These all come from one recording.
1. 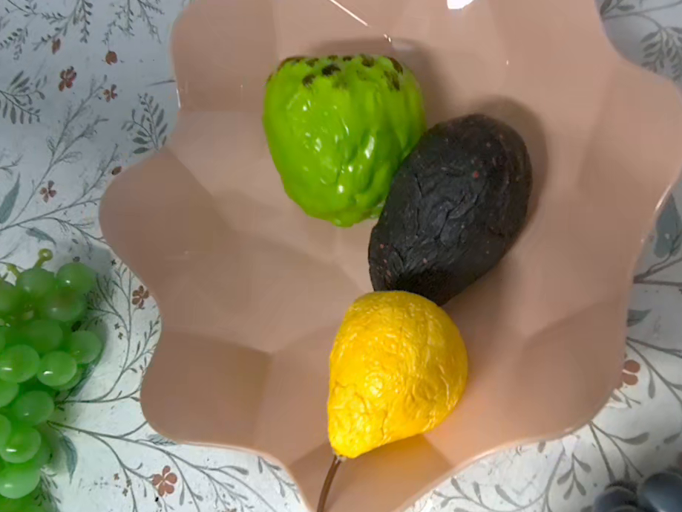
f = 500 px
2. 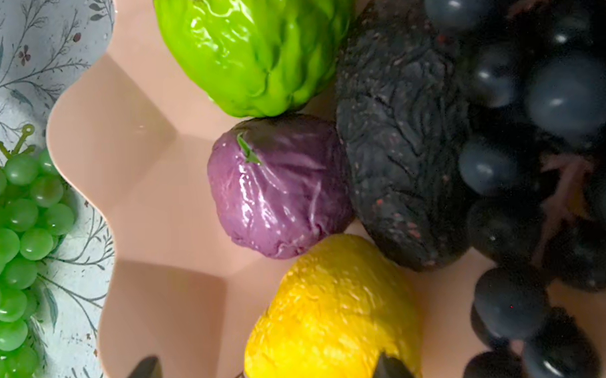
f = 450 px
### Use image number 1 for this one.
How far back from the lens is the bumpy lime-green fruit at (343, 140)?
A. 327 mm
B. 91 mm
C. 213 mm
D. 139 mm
C

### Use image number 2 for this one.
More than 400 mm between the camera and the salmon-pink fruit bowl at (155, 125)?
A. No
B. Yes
A

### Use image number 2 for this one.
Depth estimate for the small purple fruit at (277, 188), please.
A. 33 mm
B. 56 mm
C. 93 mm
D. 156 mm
D

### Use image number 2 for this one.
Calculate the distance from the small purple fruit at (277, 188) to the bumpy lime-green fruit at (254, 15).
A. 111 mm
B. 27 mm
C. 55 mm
C

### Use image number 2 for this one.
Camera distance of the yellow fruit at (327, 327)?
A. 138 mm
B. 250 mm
A

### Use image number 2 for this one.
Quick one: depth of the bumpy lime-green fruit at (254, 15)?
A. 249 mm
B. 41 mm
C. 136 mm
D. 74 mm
C

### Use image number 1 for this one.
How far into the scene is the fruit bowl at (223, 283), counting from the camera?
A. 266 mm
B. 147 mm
A

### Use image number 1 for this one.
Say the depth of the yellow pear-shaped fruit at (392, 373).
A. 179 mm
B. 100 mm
A

